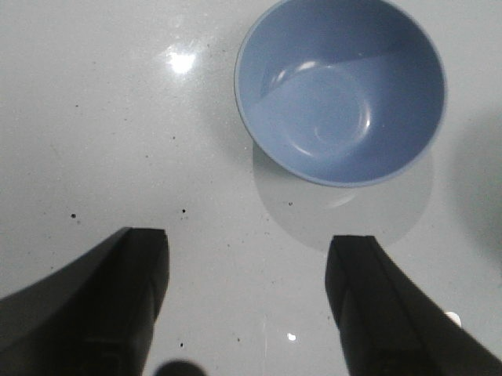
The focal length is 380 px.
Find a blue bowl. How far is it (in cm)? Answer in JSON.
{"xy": [340, 78], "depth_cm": 30.1}
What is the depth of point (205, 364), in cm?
25.7
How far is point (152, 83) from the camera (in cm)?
30.3
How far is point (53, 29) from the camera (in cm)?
31.3
